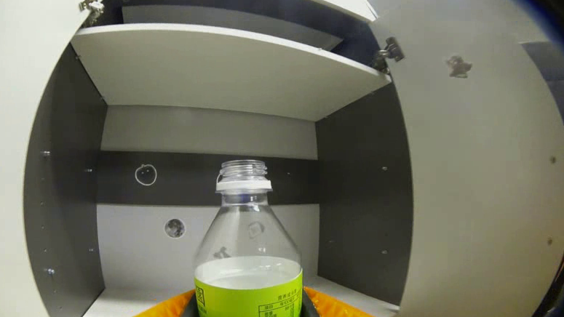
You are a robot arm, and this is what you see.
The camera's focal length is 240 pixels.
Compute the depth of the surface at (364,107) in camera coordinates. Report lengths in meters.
0.431 m
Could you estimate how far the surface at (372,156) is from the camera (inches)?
15.9 in
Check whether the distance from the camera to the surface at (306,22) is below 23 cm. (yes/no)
no
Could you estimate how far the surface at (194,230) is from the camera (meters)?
0.401 m
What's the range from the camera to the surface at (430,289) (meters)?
0.232 m
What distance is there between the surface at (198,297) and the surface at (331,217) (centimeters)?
43.6 cm
